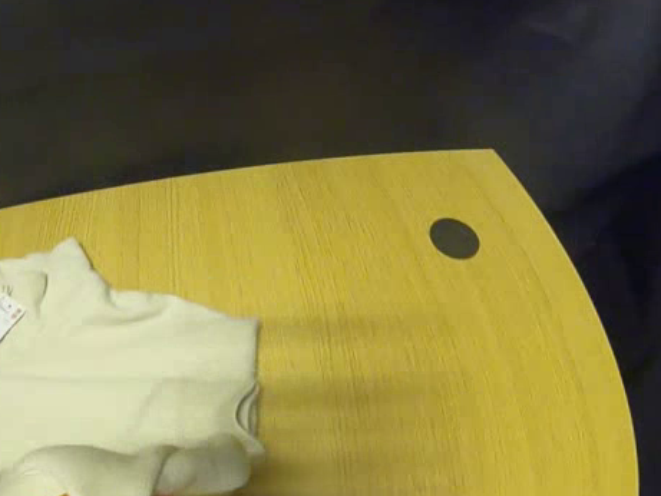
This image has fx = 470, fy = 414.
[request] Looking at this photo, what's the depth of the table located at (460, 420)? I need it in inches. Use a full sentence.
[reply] The distance from the camera to the table located at (460, 420) is 15.8 in.
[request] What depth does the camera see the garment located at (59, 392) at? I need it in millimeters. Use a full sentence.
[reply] Measured from the camera, the garment located at (59, 392) is 339 mm away.
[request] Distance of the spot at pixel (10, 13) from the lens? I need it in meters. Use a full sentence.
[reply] The spot at pixel (10, 13) has a depth from the camera of 0.278 m.
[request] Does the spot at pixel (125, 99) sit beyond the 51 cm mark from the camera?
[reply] No.
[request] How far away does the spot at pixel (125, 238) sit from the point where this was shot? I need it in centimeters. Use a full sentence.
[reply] From the viewpoint of this photo, the spot at pixel (125, 238) is 49.4 cm away.
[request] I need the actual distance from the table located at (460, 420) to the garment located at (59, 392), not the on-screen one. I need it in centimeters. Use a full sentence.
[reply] Measured in 3D, the distance from the table located at (460, 420) to the garment located at (59, 392) is 38.2 cm.
